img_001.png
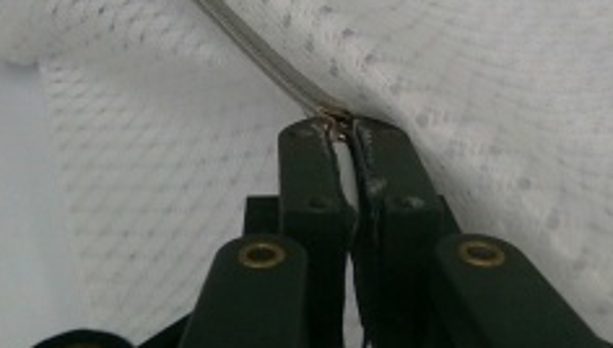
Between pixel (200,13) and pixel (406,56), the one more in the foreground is pixel (406,56).
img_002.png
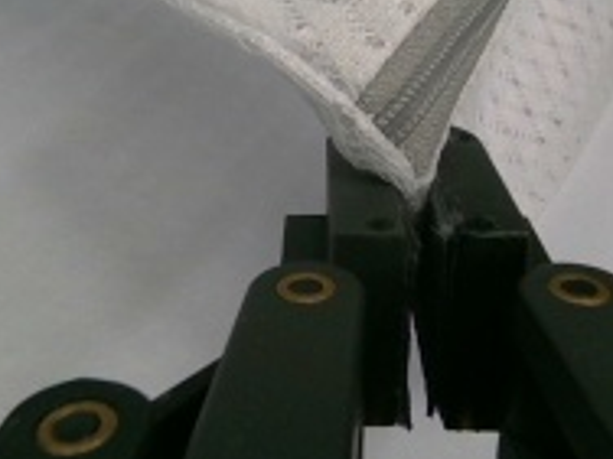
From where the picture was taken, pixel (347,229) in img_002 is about 3 in away.
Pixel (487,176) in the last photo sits 3 in from the camera.
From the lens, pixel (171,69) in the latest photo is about 5 in away.
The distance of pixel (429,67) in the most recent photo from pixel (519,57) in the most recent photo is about 3 in.
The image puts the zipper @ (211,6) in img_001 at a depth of 5 in.
